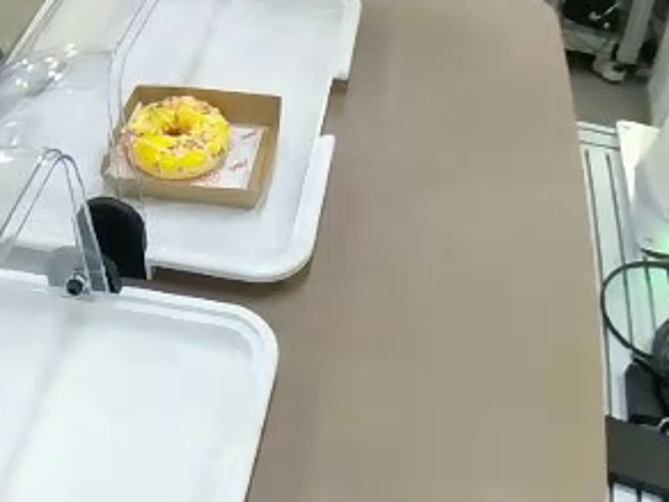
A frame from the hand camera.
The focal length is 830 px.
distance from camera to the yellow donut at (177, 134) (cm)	73
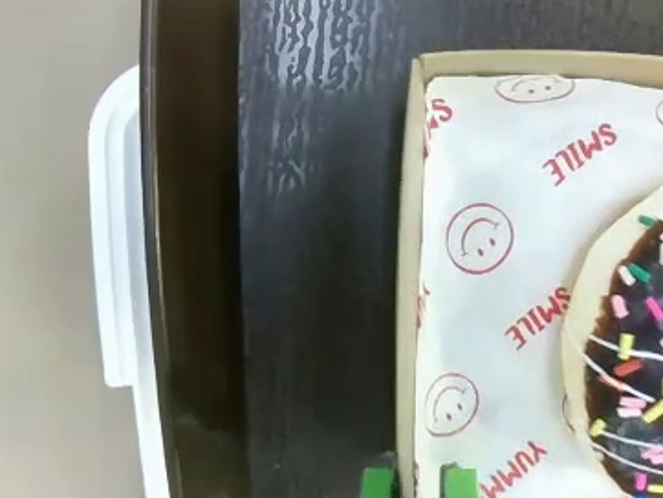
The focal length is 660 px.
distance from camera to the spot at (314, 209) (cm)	17
